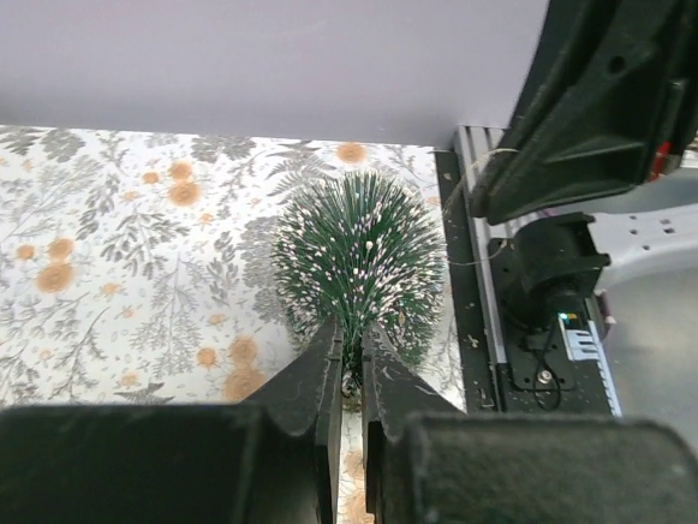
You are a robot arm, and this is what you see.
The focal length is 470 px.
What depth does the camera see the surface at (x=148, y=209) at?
0.607 m.
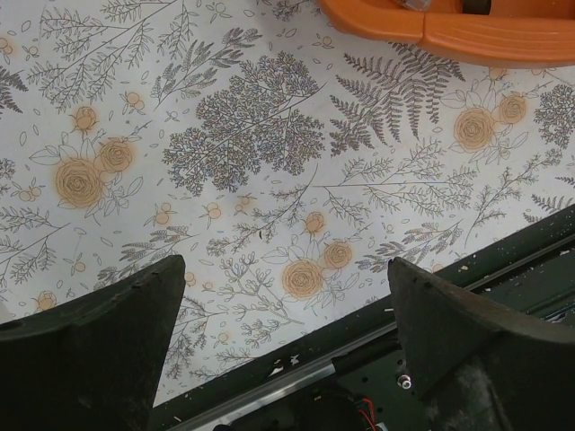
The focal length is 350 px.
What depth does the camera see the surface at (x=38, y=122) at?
0.297 m.
